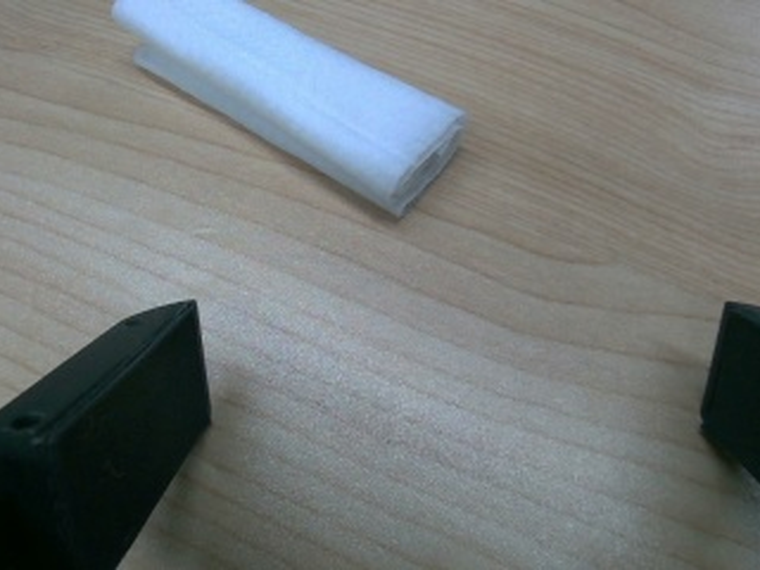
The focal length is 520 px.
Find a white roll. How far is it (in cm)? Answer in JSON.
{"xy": [350, 119], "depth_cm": 10.9}
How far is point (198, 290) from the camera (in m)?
0.108
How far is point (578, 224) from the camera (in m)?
0.113
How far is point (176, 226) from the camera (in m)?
0.115
